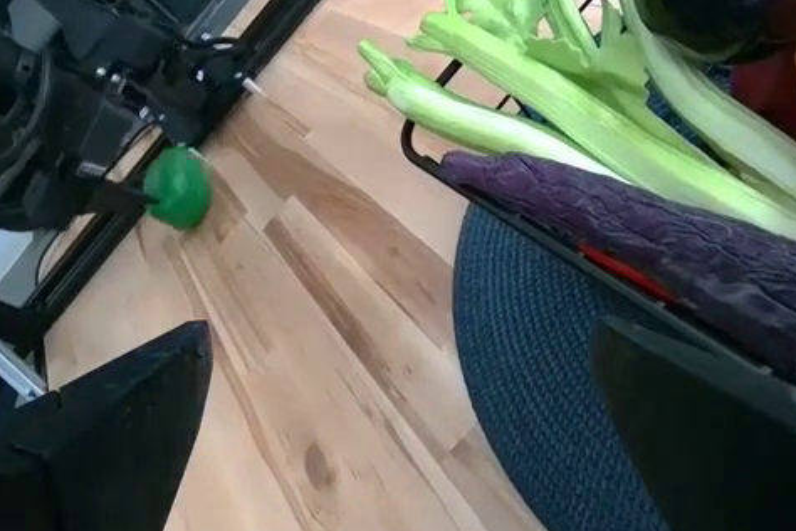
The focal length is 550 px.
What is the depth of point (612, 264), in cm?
17.2
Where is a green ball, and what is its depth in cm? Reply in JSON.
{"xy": [173, 182], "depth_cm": 54.4}
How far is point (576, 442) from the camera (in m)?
0.259
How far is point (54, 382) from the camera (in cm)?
60.8
